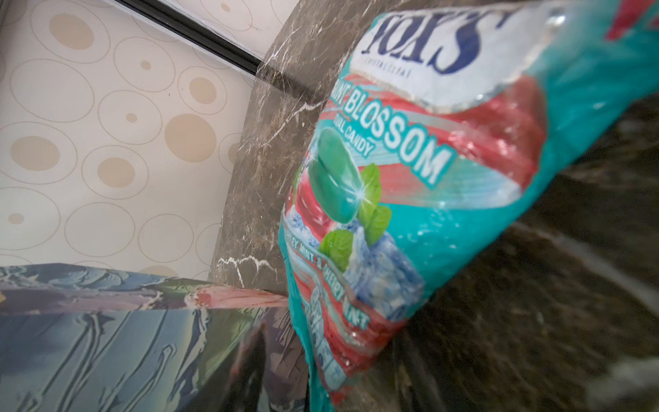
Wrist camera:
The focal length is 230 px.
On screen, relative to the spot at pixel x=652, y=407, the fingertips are higher.
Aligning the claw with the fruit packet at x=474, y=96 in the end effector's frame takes 1.4 inches to the right and 3.3 inches up.
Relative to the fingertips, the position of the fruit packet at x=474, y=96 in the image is higher.
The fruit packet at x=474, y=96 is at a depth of 2.2 inches.
